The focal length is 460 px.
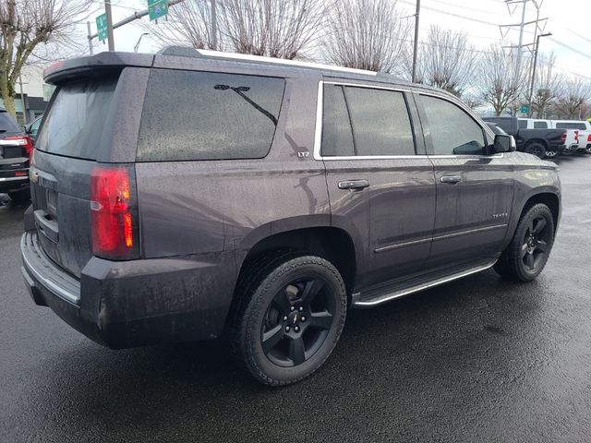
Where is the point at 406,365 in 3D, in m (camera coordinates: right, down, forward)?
(0.74, 0.96, 3.04)

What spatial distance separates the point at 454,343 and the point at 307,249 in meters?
1.36

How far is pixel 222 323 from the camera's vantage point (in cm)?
251

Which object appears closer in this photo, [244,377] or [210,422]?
[210,422]

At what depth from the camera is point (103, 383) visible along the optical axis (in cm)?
280

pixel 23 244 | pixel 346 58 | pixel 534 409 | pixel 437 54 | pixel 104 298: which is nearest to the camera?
pixel 104 298

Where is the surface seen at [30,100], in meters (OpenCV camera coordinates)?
(-25.44, -11.68, 44.22)

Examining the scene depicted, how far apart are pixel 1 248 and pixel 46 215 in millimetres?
3557

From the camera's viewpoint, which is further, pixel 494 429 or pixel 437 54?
pixel 437 54

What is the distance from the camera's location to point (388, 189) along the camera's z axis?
10.2ft

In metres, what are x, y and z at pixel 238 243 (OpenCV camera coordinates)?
(-0.30, 0.12, 2.44)

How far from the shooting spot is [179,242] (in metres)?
2.26

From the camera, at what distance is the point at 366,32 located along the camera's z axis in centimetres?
1980

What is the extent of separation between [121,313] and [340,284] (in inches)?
52.7

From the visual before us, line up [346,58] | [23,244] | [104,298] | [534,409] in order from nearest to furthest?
[104,298], [534,409], [23,244], [346,58]

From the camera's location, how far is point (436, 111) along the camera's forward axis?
3.68 meters

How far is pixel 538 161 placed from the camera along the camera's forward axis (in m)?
4.52

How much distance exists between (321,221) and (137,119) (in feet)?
3.86

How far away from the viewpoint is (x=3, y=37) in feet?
49.8

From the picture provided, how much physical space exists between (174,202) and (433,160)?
2.09 metres

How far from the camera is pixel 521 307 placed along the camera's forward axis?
13.3 ft

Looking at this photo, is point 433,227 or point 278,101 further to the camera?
point 433,227

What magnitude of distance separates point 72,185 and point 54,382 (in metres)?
1.28
